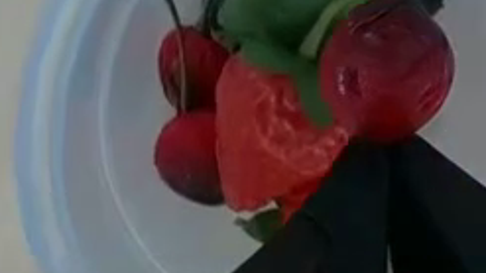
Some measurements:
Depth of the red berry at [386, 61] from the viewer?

10.3 centimeters from the camera.

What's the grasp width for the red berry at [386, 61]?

Somewhere near 2.3 centimeters.

